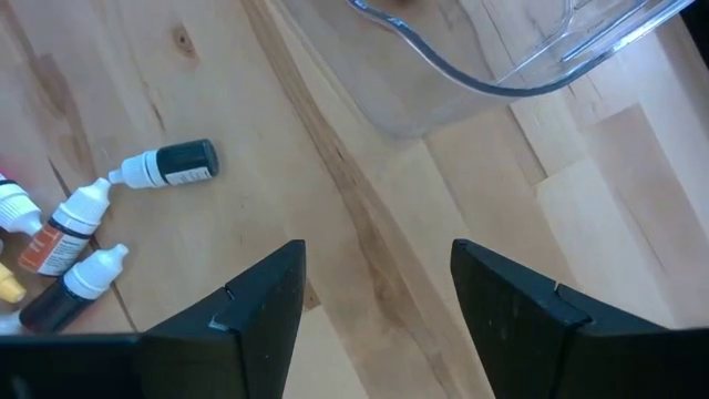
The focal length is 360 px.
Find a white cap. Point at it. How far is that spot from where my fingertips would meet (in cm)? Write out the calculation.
Where the fingertips would meet: at (388, 260), depth ~ 10.9 cm
White cap: at (90, 277), depth ~ 16.2 cm
Forward = object depth - fingertip depth = 16.2 - 10.9 = 5.3 cm
Right of the fingertips ~ -13.0 cm
Down from the fingertips ~ 1.7 cm
Straight-line distance = sqrt(forward**2 + right**2 + down**2) = sqrt(5.3**2 + (-13.0)**2 + 1.7**2) = 14.1 cm
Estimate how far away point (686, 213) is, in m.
0.216
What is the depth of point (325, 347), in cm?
18.7
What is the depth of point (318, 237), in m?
0.190
